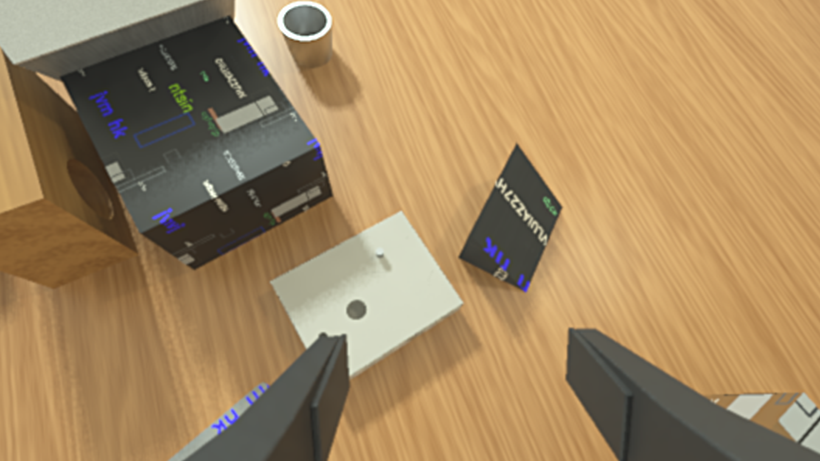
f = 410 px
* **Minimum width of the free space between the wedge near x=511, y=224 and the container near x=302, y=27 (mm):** 154
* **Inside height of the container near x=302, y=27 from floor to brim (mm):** 22
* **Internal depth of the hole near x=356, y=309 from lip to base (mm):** 9
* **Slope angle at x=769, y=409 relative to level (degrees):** 90
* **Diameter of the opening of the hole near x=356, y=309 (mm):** 11
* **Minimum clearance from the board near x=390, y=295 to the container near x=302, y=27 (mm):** 137
